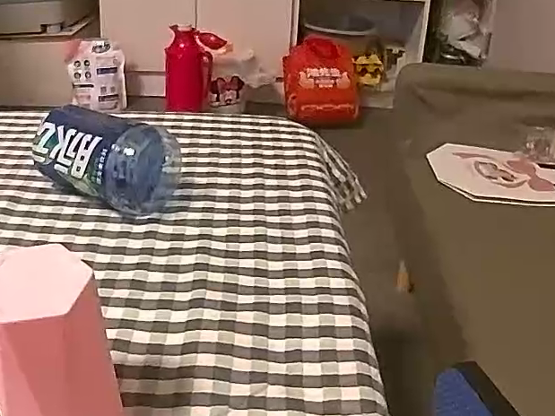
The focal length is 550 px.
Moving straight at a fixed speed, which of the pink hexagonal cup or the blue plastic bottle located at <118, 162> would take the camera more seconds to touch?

The blue plastic bottle.

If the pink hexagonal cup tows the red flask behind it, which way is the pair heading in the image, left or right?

Left.

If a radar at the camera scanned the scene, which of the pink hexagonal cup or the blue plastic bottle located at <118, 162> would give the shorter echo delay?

The pink hexagonal cup.

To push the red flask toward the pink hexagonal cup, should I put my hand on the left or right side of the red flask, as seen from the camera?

Right.

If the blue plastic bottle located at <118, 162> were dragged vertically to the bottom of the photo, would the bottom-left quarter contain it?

Yes.

